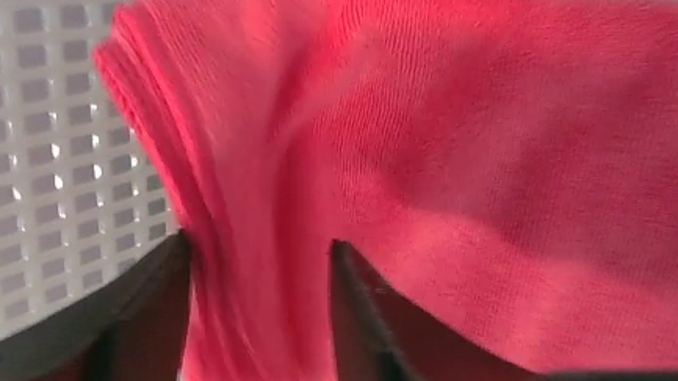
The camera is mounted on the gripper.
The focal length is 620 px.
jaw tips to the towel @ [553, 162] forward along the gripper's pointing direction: 0.8 inches
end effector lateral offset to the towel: 2.9 inches right
